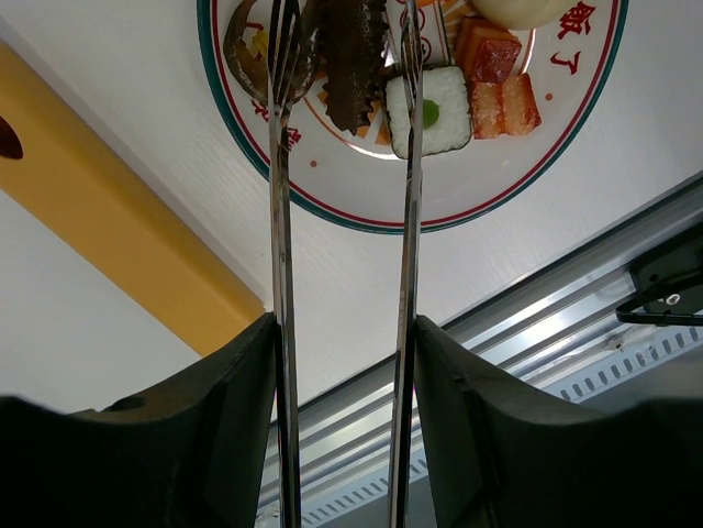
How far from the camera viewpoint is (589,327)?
331 millimetres

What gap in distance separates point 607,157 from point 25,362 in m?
0.422

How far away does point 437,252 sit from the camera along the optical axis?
28.7cm

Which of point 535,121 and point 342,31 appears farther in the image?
point 535,121

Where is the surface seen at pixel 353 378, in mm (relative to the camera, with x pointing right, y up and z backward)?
(0, -92, -356)

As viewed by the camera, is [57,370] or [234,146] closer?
[234,146]

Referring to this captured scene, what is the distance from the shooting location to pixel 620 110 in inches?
9.69

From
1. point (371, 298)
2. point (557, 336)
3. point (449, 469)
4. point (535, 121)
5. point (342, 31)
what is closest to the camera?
point (449, 469)

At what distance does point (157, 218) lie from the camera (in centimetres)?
24.2

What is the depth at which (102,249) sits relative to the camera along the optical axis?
24.0 centimetres

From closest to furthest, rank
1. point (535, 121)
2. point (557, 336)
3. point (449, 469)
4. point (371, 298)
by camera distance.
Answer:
point (449, 469) < point (535, 121) < point (371, 298) < point (557, 336)

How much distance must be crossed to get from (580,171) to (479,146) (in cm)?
7.4

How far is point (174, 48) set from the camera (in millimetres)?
214

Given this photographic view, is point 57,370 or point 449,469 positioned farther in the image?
point 57,370

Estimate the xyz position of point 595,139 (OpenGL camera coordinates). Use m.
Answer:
(0.145, 0.077, -0.254)

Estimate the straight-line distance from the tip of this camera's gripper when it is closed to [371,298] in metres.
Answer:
0.154

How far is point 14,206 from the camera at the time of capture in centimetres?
24.9

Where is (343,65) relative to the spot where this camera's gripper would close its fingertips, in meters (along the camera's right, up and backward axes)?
(-0.003, 0.115, -0.052)

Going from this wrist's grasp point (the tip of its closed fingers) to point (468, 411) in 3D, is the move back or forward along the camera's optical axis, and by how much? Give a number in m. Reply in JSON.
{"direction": "back", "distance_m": 0.068}

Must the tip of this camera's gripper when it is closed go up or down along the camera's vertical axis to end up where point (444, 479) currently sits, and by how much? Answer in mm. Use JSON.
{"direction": "down", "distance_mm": 30}

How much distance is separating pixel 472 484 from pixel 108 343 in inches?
11.94

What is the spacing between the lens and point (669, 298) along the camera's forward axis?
30.2 centimetres

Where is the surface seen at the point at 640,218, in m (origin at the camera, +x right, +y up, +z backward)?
(0.201, 0.035, -0.295)

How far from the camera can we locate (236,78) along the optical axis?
0.207 meters

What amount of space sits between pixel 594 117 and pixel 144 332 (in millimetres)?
324

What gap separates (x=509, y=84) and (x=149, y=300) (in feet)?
0.782

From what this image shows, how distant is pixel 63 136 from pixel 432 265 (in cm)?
22.3
